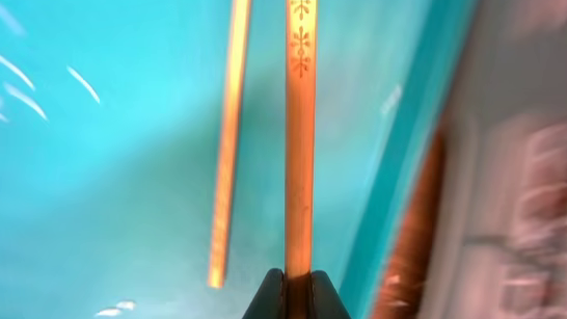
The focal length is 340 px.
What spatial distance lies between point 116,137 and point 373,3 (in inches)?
5.99

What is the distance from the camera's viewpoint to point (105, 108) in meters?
0.175

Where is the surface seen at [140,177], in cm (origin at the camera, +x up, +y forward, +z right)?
(-0.9, 17.9, -7.4)

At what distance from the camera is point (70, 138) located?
0.574 feet

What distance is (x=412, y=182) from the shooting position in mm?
178

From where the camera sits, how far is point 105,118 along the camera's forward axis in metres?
0.176

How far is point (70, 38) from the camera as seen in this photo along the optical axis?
0.172m

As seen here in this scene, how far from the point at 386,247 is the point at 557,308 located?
11.3 cm

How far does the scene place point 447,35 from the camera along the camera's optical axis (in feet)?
0.579

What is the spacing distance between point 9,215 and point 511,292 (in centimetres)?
27.6

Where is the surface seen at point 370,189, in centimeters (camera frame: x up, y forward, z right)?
(-1.7, 18.6, 4.8)

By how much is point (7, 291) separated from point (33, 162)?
0.069 meters

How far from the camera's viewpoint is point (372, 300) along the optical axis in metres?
0.182

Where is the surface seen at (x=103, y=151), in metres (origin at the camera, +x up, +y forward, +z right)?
(0.004, 0.176, -0.092)

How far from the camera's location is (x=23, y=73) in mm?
172

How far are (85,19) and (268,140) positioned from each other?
0.359 ft

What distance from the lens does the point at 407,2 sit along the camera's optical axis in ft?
0.591

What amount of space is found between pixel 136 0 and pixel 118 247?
5.02 inches
